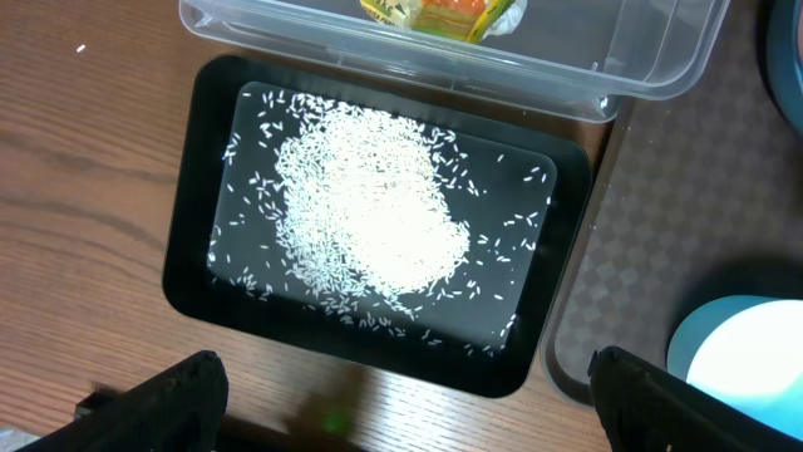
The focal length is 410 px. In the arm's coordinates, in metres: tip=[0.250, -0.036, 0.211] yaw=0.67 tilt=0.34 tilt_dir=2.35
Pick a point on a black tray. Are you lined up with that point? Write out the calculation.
Black tray: pixel (489, 376)
Where the gripper would land: (414, 235)
Offset right in the picture ≈ 0.059 m
Offset up in the picture ≈ -0.106 m
Picture right, in the arm's axes = (cos(yaw), sin(yaw)) = (cos(0.67), sin(0.67)) = (0.784, 0.621)
Picture up, in the arm's axes = (-sin(yaw), cos(yaw)) = (-0.621, 0.784)
Move = offset right · picture right + offset up · picture up = 0.059 · (0.784, 0.621) + (-0.106) · (-0.621, 0.784) = (0.112, -0.046) m
New position = tip + move = (0.250, -0.036) + (0.112, -0.046) = (0.362, -0.082) m
Length of the move = √(0.112² + (-0.046)²) = 0.121 m
Lined up (within 0.02 m)? 0.121 ≥ 0.02, so no
